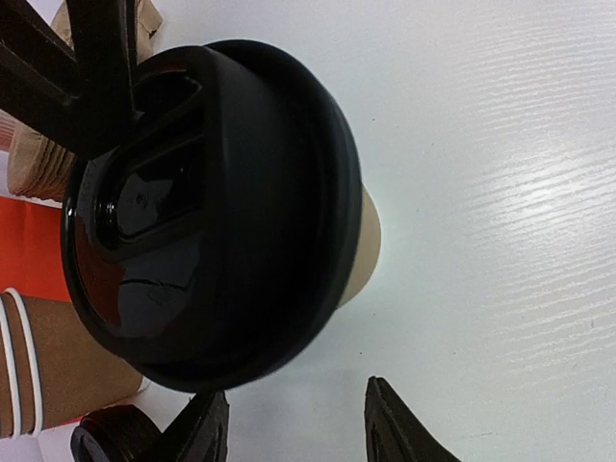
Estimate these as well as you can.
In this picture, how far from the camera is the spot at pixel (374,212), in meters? 0.143 m
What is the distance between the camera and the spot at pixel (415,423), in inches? 2.6 in
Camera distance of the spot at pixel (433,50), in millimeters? 140 mm
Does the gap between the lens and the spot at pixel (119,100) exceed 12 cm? no
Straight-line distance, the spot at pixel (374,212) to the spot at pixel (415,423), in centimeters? 9.4 cm
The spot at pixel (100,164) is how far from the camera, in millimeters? 71 mm
